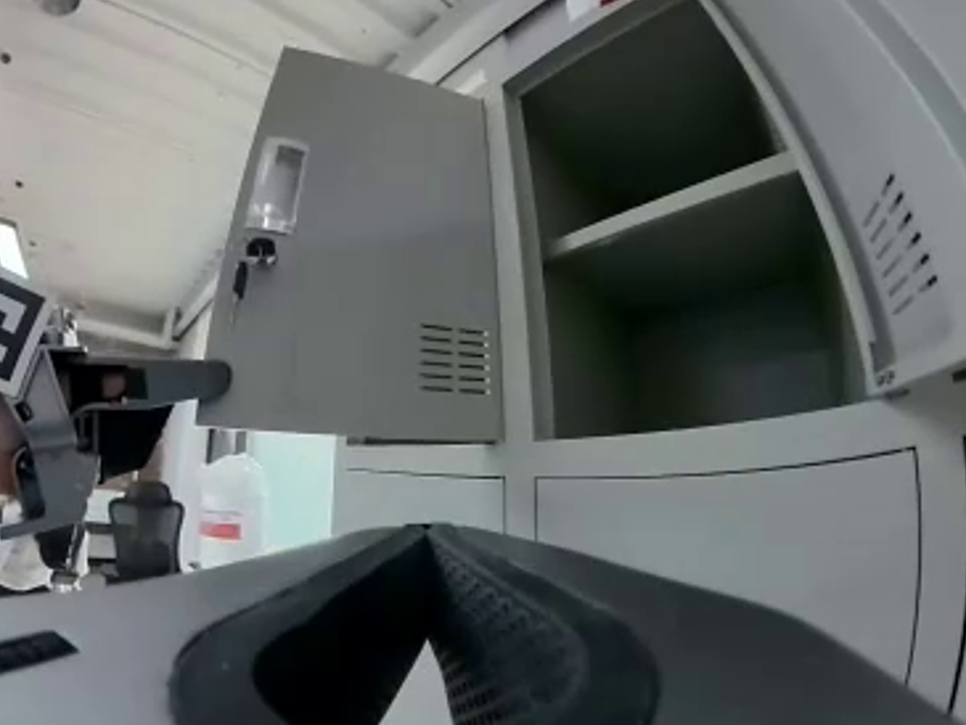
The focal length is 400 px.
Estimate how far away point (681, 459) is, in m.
0.231
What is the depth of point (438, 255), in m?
0.371
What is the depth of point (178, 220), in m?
2.514
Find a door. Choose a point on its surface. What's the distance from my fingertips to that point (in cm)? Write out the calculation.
Where the fingertips would meet: pixel (402, 517), depth ≈ 10.7 cm
Door: pixel (374, 276), depth ≈ 33.8 cm
Ahead = object depth - fingertip depth = 33.8 - 10.7 = 23.1 cm
Right of the fingertips ≈ -3.8 cm
Down from the fingertips ≈ -9.8 cm
Distance = sqrt(ahead^2 + right^2 + down^2) = sqrt(23.1^2 + (-3.8)^2 + (-9.8)^2) = 25.4 cm
